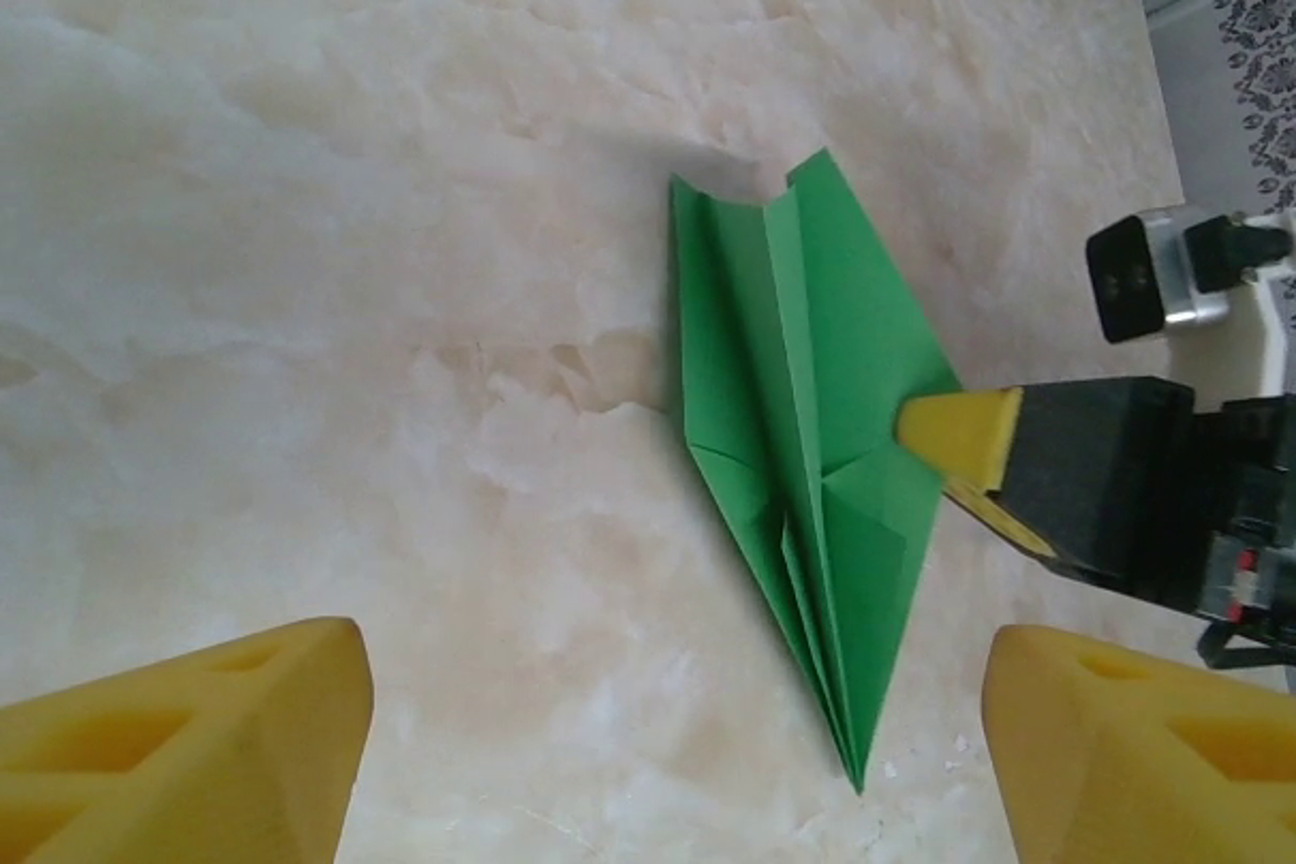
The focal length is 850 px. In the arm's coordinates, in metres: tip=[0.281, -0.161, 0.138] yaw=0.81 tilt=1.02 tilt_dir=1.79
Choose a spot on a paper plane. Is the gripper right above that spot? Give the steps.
Paper plane: pixel (803, 394)
Going straight down, the gripper lands at: (288, 655)
Error right in the image: about 0.126 m
Error up in the image: about 0.075 m
Image right, in the arm's axes = (cos(yaw), sin(yaw)) = (cos(0.81), sin(0.81)) = (0.689, 0.724)
Image up, in the arm's axes = (-sin(yaw), cos(yaw)) = (-0.724, 0.689)
Move = error right * image right + error up * image up = 0.126 * (0.689, 0.724) + 0.075 * (-0.724, 0.689) = (0.033, 0.143) m
Target = tip + move = (0.281, -0.161) + (0.033, 0.143) = (0.314, -0.018) m
Length of the move = sqrt(0.033^2 + 0.143^2) = 0.147 m
Lined up (within 0.02 m)? 0.147 >= 0.02, so no
